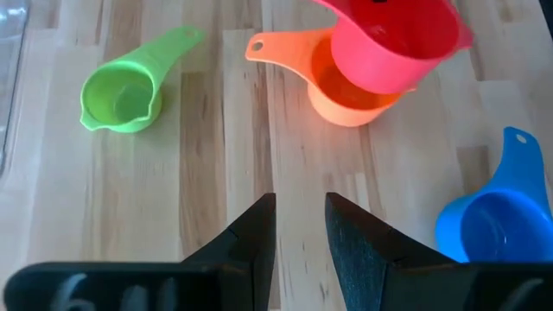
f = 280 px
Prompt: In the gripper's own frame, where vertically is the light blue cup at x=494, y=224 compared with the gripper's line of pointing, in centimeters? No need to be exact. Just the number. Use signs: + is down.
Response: 8

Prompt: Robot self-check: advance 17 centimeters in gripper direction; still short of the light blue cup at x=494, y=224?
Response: No

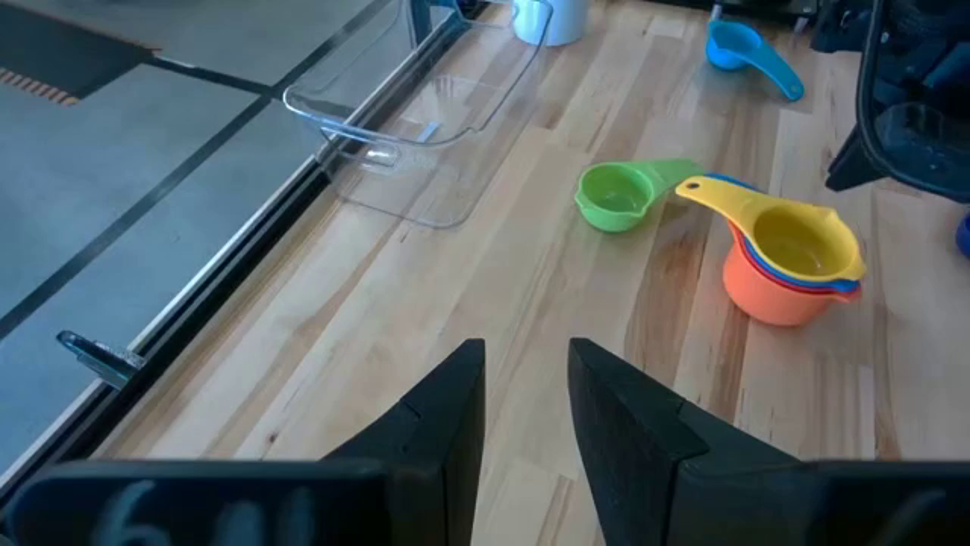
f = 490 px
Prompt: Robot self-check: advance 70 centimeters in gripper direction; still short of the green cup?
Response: No

